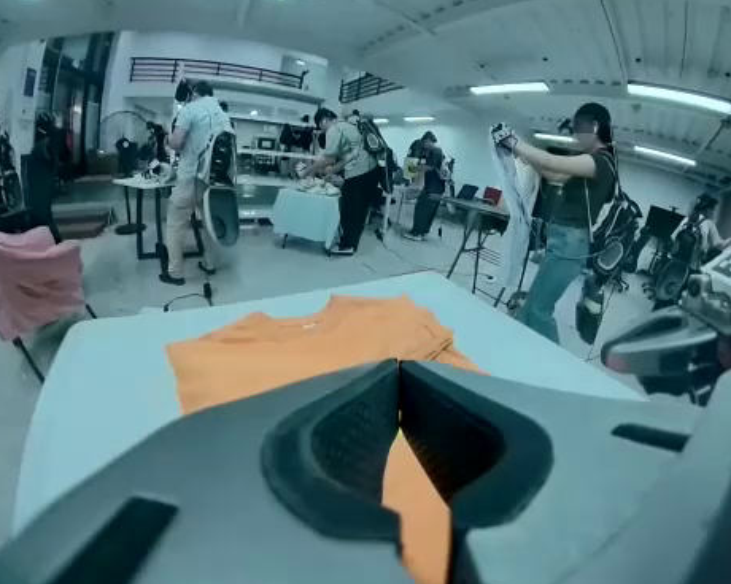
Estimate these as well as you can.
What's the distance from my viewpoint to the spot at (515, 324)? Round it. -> Roughly 47 cm.
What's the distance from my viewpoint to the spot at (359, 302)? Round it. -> Roughly 46 cm.
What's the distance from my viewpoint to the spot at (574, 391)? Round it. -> Roughly 30 cm.
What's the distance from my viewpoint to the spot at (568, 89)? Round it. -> Roughly 190 cm.
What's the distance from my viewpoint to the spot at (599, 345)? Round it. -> Roughly 164 cm.
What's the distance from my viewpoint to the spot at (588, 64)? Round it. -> Roughly 126 cm.
